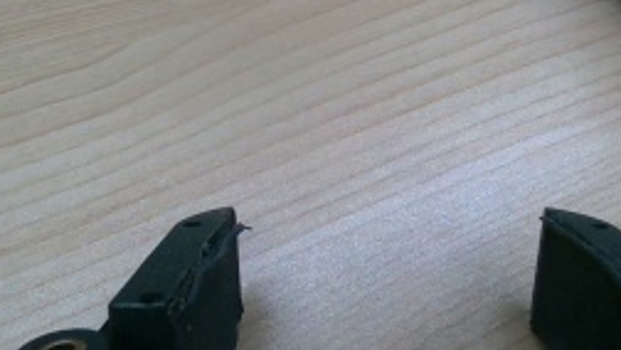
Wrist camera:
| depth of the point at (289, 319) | 4 inches. |
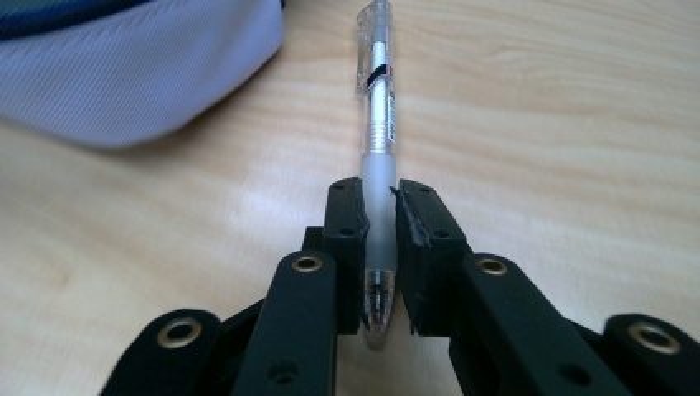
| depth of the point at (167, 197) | 5 inches. |
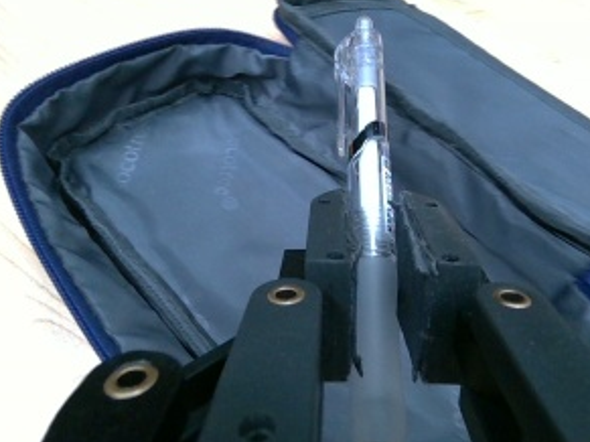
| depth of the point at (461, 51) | 8 inches. |
